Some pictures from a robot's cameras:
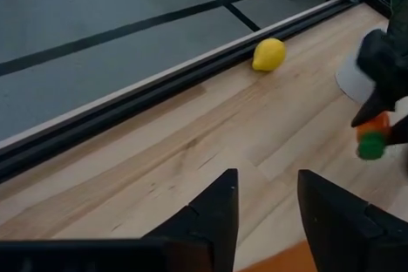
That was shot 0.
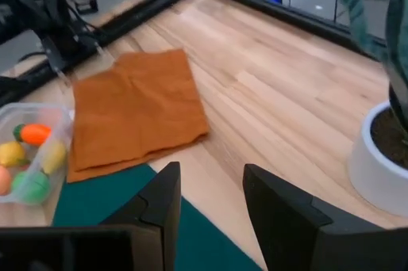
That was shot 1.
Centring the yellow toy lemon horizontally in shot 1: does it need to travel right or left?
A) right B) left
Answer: A)
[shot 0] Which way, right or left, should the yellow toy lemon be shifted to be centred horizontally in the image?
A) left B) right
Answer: A)
